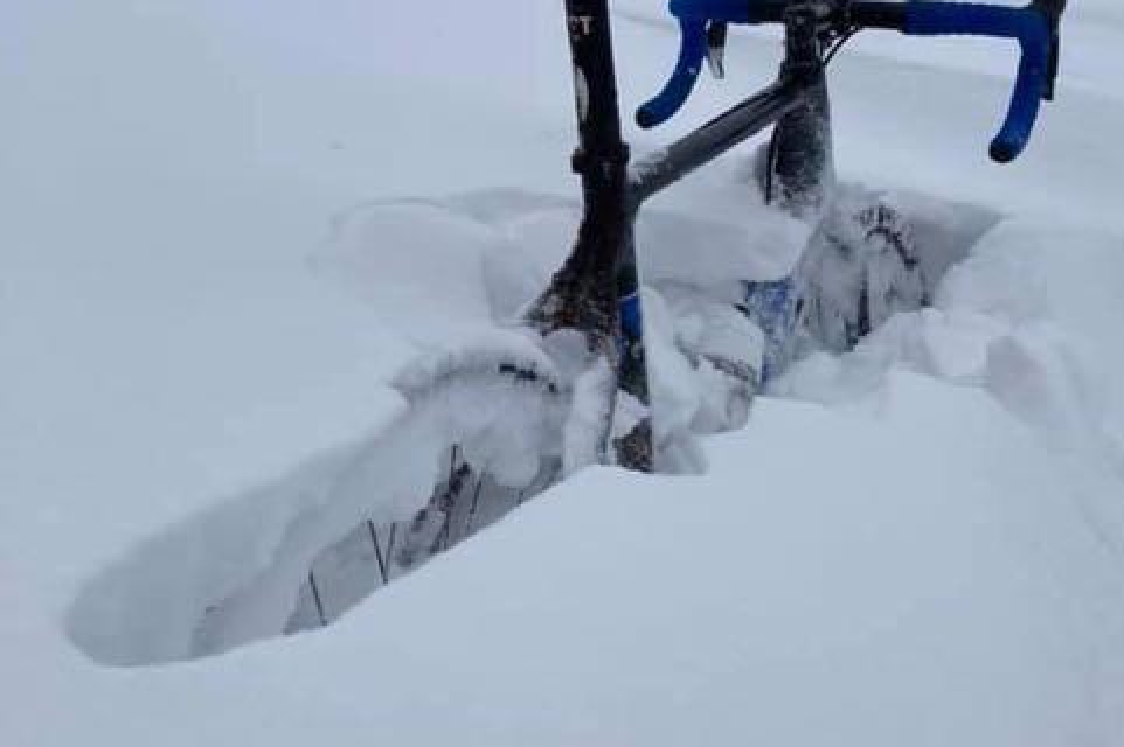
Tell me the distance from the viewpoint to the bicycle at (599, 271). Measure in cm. It's 125.2 centimetres away.
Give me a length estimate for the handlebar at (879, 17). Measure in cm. Somewhere around 44.9 centimetres.
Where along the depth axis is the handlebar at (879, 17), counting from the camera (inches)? It's roughly 63.1 inches from the lens.
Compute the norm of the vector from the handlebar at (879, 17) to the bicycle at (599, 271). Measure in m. Just about 0.569 metres.
